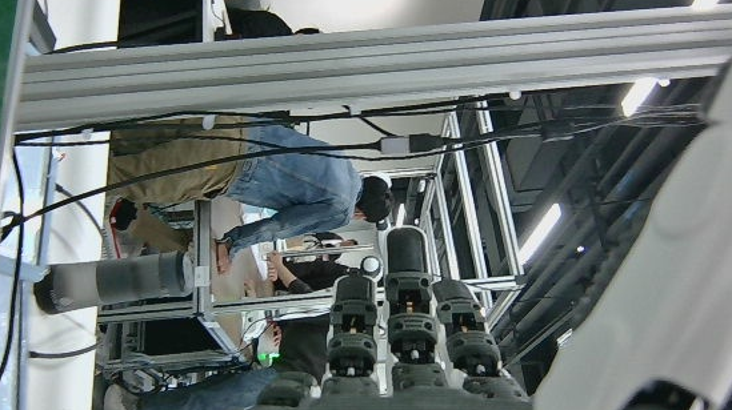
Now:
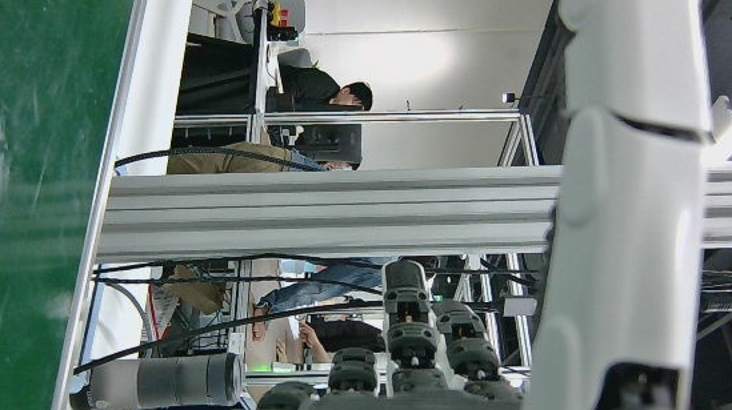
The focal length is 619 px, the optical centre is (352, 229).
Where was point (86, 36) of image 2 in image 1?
out of view
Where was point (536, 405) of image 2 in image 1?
on the gripper
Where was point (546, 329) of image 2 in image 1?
on the gripper
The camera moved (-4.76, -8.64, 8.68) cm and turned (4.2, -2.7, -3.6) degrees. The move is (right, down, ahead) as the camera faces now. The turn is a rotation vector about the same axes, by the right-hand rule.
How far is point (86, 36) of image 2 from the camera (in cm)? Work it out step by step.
Same point in image 1: out of view, so can't triangulate
Depth by eye ≈ 28.7 cm
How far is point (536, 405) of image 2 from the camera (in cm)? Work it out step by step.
Same point in image 1: it moves with the camera, so can't triangulate
Depth by eye ≈ 6.9 cm
